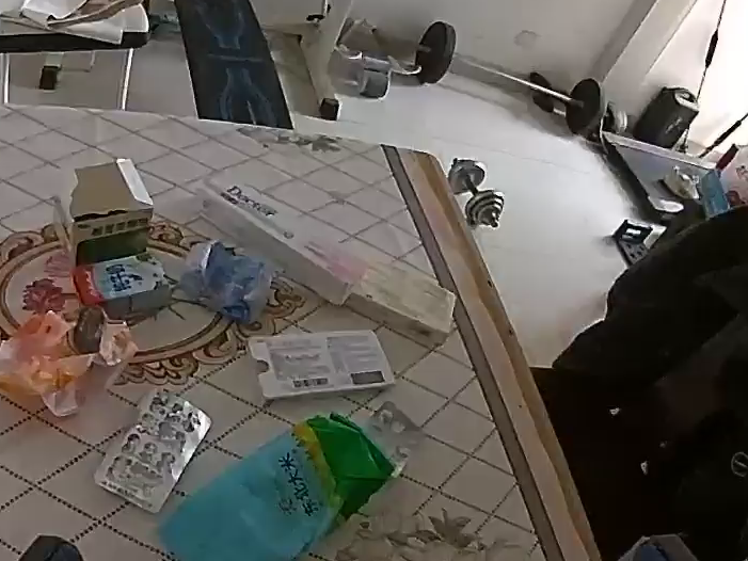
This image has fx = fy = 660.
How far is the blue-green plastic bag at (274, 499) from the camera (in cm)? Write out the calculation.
Real span: about 8.9 cm
Endpoints: (244, 455), (310, 551)
Apparent span = sqrt((310 - 244)^2 + (551 - 455)^2) = 116 px
Distance = focal length * real span / apparent span = 660 * 8.9 / 116 = 50.6 cm
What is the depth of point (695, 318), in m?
1.099
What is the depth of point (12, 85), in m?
1.721
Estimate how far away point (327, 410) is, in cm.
58.8
